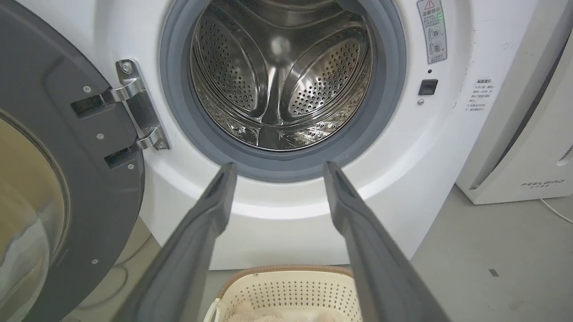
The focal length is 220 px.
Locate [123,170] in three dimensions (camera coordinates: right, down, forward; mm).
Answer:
(-222, 20, 300)

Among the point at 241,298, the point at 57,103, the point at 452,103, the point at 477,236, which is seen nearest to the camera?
the point at 57,103

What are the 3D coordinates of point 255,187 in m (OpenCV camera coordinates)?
(-0.054, 0.062, 0.423)

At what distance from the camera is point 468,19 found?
0.24m

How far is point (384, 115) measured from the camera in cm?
33.2

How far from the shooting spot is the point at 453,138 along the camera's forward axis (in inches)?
13.18

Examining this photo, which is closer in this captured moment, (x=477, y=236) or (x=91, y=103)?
(x=91, y=103)

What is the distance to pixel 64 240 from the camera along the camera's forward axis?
0.910 ft

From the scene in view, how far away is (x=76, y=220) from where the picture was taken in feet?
0.92

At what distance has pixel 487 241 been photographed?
611 millimetres

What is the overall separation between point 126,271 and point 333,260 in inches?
23.16

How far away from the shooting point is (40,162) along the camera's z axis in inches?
9.09

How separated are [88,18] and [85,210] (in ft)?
0.79

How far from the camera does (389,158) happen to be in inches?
15.07

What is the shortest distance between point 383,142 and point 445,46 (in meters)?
0.16

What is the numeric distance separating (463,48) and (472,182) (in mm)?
617

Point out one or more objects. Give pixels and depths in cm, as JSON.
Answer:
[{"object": "cream perforated basket", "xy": [290, 285], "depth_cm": 46.9}]

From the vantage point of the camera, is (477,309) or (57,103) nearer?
(57,103)
